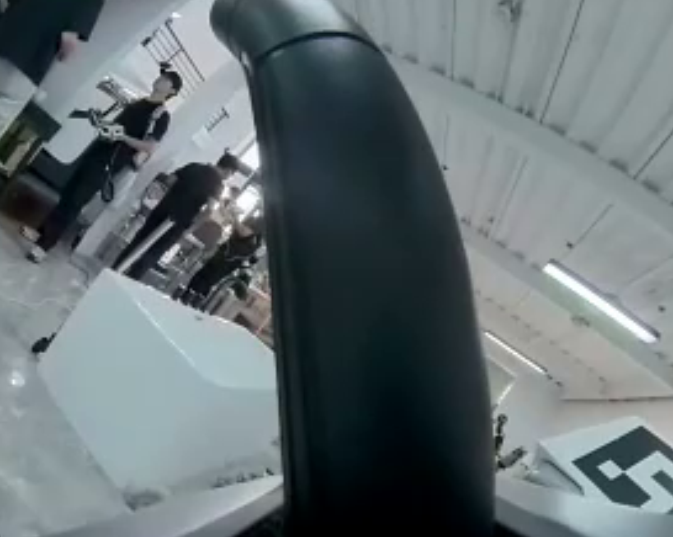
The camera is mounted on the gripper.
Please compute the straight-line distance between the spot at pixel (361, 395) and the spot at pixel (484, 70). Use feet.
9.0

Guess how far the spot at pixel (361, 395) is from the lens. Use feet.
0.2

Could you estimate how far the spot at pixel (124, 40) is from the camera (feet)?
9.0

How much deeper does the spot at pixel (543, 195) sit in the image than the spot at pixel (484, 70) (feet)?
1.9

